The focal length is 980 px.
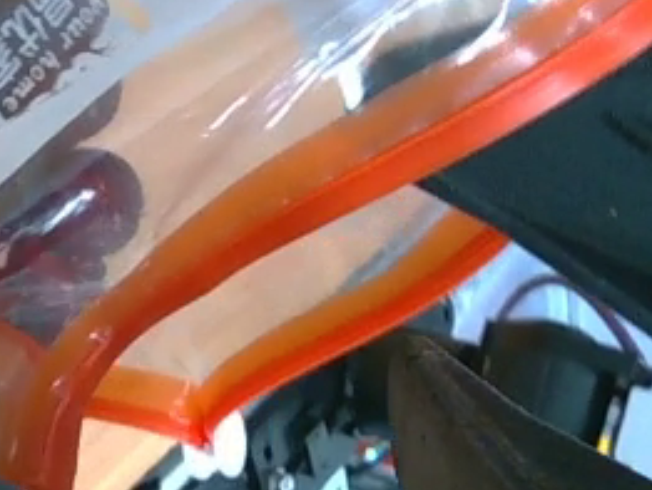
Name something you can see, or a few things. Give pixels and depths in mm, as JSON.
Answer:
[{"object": "zipper", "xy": [399, 165], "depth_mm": 102}]

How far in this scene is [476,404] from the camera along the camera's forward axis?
4.38 inches

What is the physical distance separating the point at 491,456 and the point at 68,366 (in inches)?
1.81

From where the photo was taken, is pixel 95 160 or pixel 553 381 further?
pixel 553 381

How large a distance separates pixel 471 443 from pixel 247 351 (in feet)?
0.267

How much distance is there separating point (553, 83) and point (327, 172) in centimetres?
2.5

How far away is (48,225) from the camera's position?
106mm

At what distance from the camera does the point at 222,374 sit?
17.6 cm

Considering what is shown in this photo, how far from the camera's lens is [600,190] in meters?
0.141

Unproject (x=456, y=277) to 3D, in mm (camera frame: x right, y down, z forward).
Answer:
(21, 5, 165)

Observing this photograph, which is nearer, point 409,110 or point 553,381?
point 409,110

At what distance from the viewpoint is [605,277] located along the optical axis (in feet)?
0.481

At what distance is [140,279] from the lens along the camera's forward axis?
10.4 cm

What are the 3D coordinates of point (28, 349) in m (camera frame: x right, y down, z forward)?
(-0.034, 0.012, 0.107)

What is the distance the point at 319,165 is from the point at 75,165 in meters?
0.027

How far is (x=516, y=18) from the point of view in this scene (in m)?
0.102

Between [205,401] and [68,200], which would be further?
[205,401]

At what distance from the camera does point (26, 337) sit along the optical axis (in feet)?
0.352
